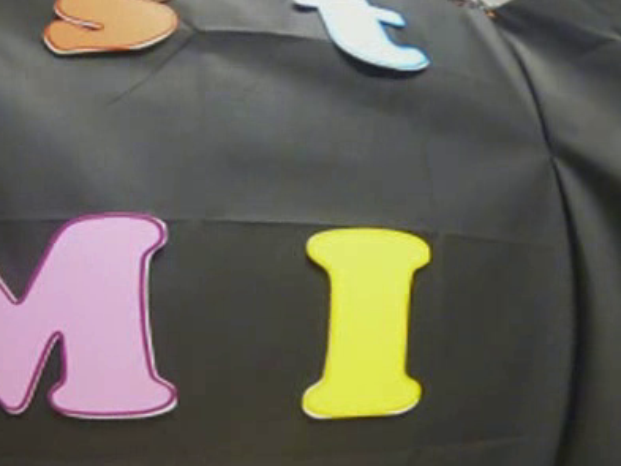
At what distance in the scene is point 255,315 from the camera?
0.54 m

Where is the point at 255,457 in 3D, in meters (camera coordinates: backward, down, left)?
(-0.527, 0.310, 0.060)

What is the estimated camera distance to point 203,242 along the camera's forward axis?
53.6cm

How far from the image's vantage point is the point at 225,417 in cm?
51.9

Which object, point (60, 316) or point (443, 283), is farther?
point (443, 283)

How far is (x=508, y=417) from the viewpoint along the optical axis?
25.54 inches

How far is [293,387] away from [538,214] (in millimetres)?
507

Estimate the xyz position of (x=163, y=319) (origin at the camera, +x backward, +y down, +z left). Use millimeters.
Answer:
(-510, 109, 164)

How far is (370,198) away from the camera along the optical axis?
1.996ft

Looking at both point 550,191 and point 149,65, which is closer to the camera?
point 149,65

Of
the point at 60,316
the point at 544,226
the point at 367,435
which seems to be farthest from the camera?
the point at 544,226

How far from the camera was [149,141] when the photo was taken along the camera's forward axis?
0.54m

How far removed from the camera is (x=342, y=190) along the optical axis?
598 millimetres

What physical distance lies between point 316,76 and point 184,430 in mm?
550

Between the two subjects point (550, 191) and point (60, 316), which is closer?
point (60, 316)

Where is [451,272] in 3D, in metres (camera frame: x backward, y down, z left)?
(-0.633, 0.048, -0.194)

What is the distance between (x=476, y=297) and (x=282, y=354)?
0.30 metres

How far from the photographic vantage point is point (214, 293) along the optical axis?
0.53 meters

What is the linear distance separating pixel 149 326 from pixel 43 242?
167 millimetres

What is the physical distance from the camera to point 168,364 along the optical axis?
1.658 feet

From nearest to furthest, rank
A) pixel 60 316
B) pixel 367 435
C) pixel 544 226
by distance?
1. pixel 60 316
2. pixel 367 435
3. pixel 544 226

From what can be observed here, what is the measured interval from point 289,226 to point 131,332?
0.756ft

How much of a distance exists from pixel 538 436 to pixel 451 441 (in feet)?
0.66
